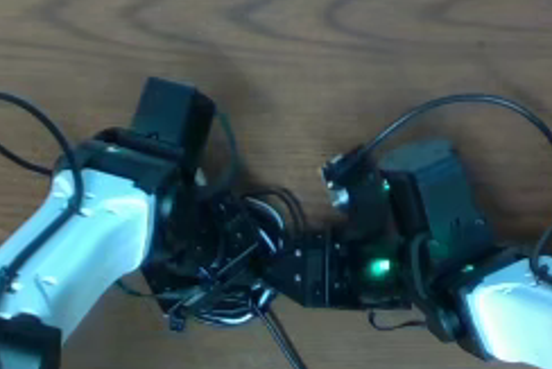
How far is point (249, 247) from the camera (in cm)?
81.8
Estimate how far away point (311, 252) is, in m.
0.850
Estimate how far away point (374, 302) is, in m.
0.842
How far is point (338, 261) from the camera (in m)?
0.835
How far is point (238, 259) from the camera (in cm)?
82.1
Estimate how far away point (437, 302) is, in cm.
73.3
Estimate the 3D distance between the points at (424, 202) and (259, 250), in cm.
14.2
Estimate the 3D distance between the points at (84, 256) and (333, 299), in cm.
30.3
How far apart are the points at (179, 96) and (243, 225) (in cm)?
13.0
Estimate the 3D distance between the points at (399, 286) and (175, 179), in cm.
22.0
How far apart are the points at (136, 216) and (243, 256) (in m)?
0.198
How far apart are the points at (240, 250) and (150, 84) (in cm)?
15.3
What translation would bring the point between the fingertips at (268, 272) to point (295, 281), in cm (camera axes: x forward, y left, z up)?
-0.2, -2.4, -0.8
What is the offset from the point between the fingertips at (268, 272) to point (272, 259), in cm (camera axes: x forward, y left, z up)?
-2.8, -0.3, 1.1
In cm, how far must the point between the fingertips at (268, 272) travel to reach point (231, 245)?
10.3
